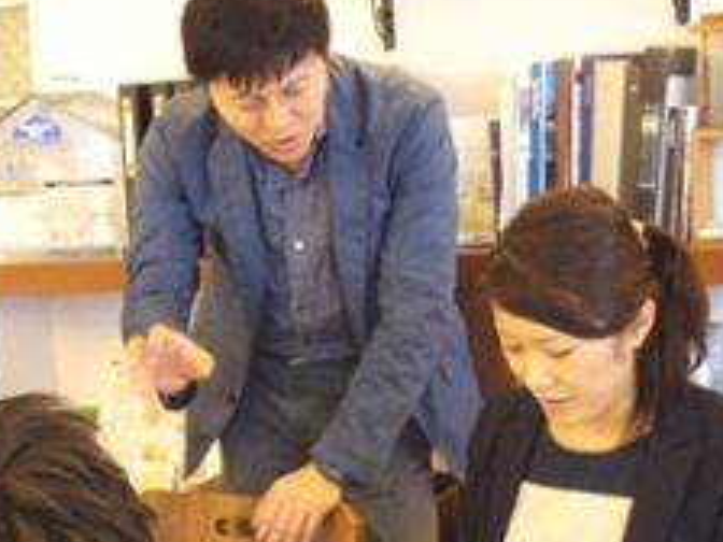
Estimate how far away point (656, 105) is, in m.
2.777
